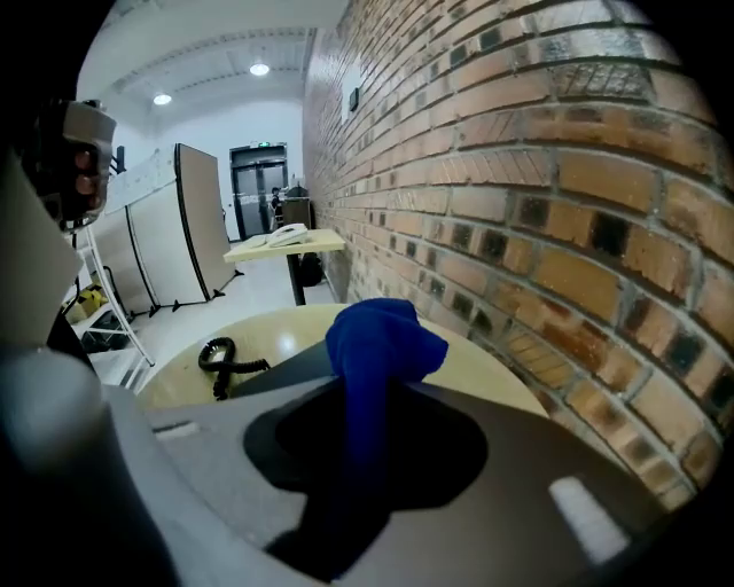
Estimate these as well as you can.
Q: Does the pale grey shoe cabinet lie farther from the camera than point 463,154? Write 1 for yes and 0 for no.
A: not in view
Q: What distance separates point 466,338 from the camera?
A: 12.2 in
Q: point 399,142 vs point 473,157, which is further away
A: point 399,142
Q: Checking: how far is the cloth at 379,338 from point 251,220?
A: 239.1 in
